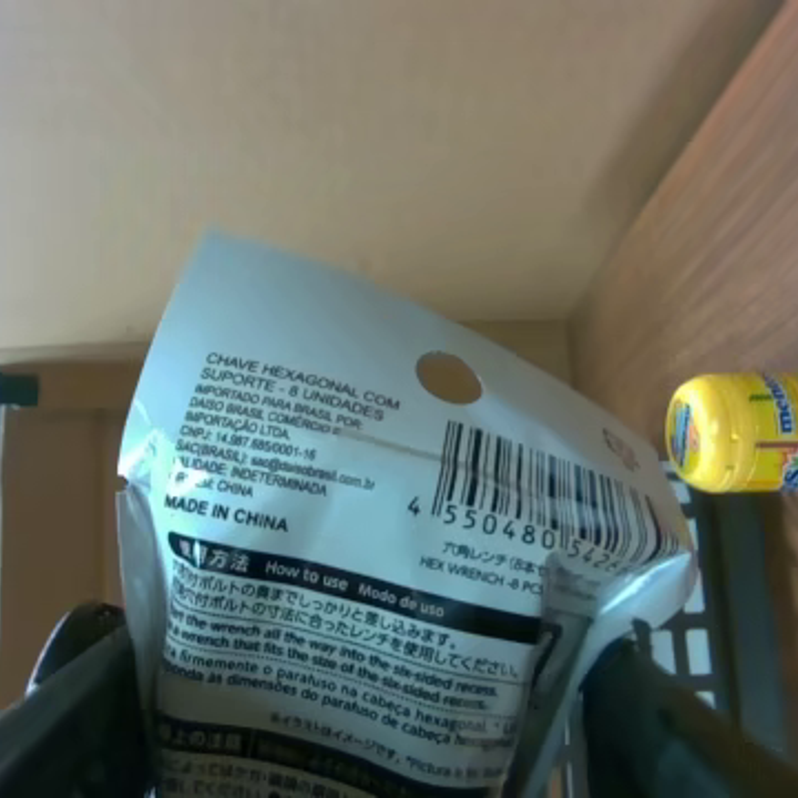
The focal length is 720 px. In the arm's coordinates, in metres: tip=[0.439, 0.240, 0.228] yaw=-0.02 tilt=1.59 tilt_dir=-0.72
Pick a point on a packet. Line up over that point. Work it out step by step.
Packet: at (402, 546)
Going straight down, the gripper lands: right of the image
Error right in the image: about -0.019 m
Error up in the image: about -0.014 m
Image right, in the arm's axes = (cos(yaw), sin(yaw)) = (cos(-0.02), sin(-0.02)) = (1.000, -0.020)
Image up, in the arm's axes = (-sin(yaw), cos(yaw)) = (0.020, 1.000)
Move = error right * image right + error up * image up = -0.019 * (1.000, -0.020) + (-0.014) * (0.020, 1.000) = (-0.019, -0.014) m
Goal = tip + move = (0.439, 0.240) + (-0.019, -0.014) = (0.420, 0.226) m
Length of the move = sqrt((-0.019)^2 + (-0.014)^2) = 0.024 m
Lined up to begin with (within 0.02 m)? 0.024 >= 0.02, so no
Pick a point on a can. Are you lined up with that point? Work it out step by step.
Can: at (765, 431)
Going straight down, the gripper lands: right of the image
Error right in the image: about 0.216 m, ignoring height (the point only appears left of the landing spot because of the viewpoint)
Error up in the image: about -0.080 m
Image right, in the arm's axes = (cos(yaw), sin(yaw)) = (cos(-0.02), sin(-0.02)) = (1.000, -0.020)
Image up, in the arm's axes = (-sin(yaw), cos(yaw)) = (0.020, 1.000)
Move = error right * image right + error up * image up = 0.216 * (1.000, -0.020) + (-0.080) * (0.020, 1.000) = (0.214, -0.084) m
Goal = tip + move = (0.439, 0.240) + (0.214, -0.084) = (0.653, 0.156) m
Length of the move = sqrt(0.214^2 + (-0.084)^2) = 0.230 m
Lined up (within 0.02 m)? 0.230 >= 0.02, so no
